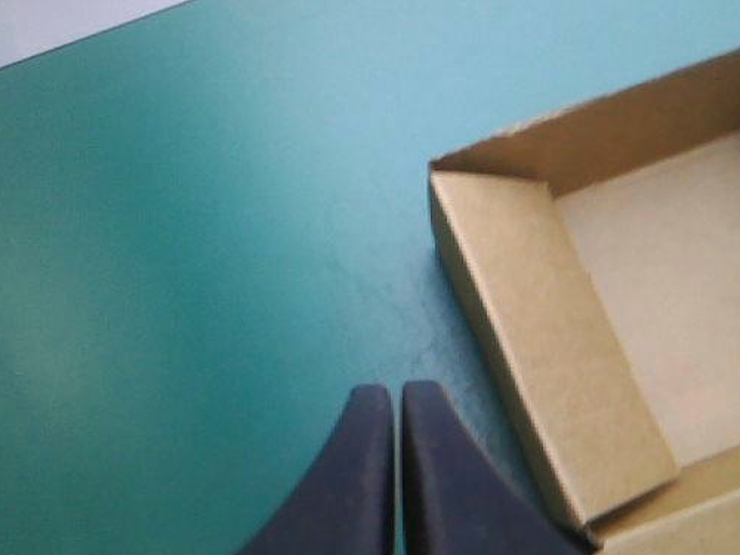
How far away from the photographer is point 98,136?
0.496m

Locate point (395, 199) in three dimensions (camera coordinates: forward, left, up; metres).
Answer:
(0.460, -0.016, 0.050)

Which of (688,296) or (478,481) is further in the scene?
(688,296)

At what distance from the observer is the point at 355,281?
0.447m

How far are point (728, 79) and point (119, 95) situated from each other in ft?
1.245

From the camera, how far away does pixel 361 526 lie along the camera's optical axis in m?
0.078

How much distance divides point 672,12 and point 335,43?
0.743 feet

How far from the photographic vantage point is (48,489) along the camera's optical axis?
44.7cm

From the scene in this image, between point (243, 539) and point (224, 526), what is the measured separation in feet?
0.050

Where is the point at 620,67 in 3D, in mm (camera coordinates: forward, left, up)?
(470, -163, 137)

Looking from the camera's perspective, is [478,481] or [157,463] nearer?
[478,481]

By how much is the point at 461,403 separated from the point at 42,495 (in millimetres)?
252

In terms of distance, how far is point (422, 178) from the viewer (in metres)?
0.462

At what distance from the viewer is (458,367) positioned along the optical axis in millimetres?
428

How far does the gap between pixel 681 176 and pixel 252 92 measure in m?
0.279

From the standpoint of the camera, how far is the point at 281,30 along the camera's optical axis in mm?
505

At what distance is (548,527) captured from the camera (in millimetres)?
78

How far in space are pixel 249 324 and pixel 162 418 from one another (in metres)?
0.073

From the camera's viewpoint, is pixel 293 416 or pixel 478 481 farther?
pixel 293 416

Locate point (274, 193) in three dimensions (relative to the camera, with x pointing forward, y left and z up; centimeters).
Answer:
(47.0, 6.1, 5.4)

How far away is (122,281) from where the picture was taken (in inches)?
18.13
